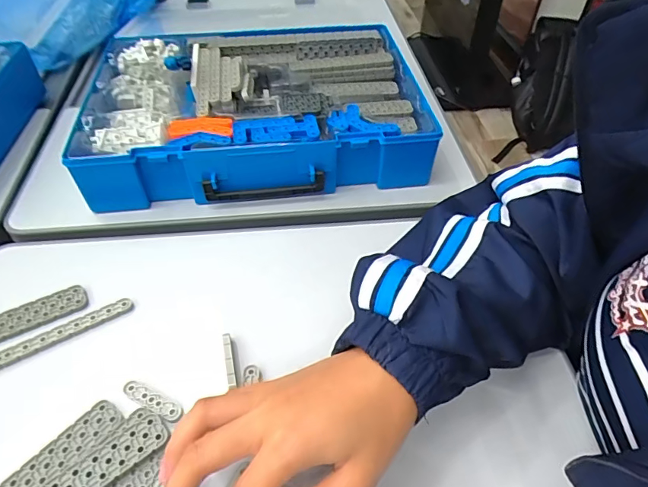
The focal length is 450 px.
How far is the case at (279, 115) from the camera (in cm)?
52.0
